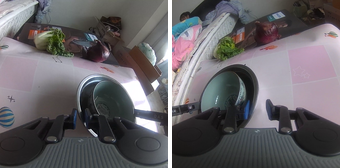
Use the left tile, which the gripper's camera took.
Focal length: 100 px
the celadon ceramic bowl at [118, 98] depth (cm): 23
the pink table at [27, 77] depth value (cm): 20
distant one of point [100, 92], point [13, 38]: point [13, 38]
point [55, 86] distance to camera (cm): 22
camera-to-point [137, 24] distance (cm): 104
point [30, 126] depth estimate (cm): 7
the pink table at [27, 77] to the celadon ceramic bowl at [118, 98] straight line (cm): 23
